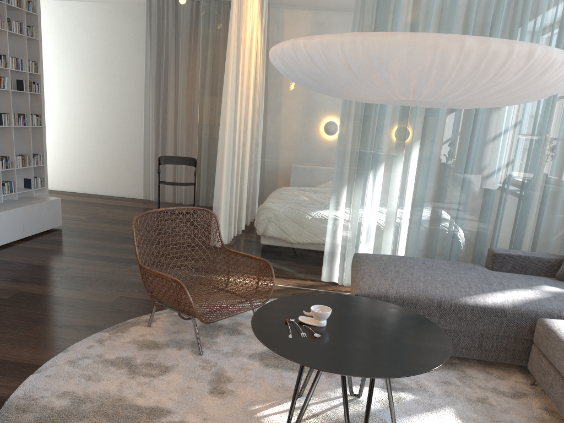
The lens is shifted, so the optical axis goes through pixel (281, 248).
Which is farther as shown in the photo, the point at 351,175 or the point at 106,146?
the point at 106,146

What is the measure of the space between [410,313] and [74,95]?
6.73 metres

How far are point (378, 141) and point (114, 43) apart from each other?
5075mm

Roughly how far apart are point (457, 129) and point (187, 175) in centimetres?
428

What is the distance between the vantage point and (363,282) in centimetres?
291

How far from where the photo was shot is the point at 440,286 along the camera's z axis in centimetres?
287

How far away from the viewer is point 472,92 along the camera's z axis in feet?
6.46

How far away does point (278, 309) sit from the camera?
224 cm

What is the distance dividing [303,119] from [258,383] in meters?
2.07

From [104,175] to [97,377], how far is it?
567cm

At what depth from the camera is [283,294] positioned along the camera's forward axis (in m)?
3.83

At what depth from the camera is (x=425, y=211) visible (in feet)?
12.2

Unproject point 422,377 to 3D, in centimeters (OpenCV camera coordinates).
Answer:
(77, 71, 268)

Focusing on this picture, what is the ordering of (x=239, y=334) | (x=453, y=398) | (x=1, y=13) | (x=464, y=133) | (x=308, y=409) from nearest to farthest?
(x=308, y=409)
(x=453, y=398)
(x=239, y=334)
(x=464, y=133)
(x=1, y=13)

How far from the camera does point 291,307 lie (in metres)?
2.27

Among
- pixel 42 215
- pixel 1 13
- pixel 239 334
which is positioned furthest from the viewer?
pixel 42 215

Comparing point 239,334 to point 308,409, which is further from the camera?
point 239,334

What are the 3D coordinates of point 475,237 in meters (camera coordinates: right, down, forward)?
(1.47, -0.08, 3.70)

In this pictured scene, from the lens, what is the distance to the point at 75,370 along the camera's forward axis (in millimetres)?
2465

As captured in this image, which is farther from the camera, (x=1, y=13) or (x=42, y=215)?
(x=42, y=215)

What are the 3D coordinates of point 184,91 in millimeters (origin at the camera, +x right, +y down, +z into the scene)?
(-1343, -2161, 6730)

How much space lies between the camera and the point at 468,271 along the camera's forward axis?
3.25 m

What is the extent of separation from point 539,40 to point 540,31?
6 cm
